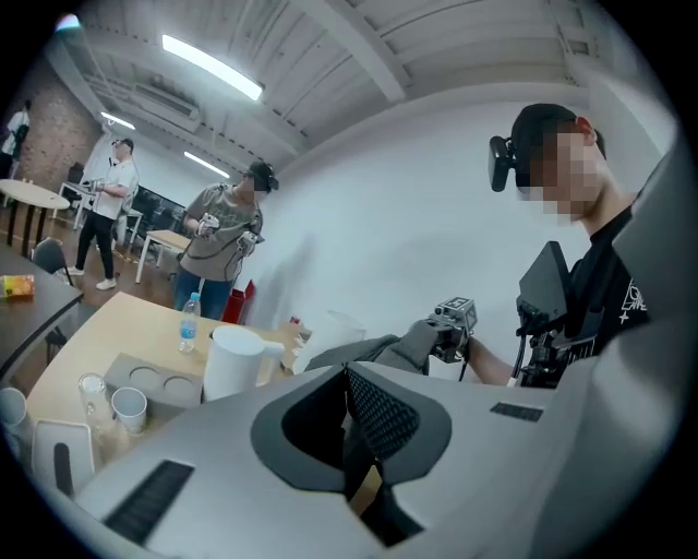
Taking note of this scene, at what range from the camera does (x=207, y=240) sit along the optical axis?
0.892 m

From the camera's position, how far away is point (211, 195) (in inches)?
36.50

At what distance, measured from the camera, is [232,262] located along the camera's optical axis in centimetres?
106.7

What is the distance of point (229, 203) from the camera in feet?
3.166

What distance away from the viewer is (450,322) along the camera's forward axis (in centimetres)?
33.0

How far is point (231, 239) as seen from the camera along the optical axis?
100.4cm

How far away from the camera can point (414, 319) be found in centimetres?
72.8

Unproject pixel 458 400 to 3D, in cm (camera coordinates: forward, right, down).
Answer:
(5.2, 4.6, 5.1)

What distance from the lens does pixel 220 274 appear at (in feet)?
3.429
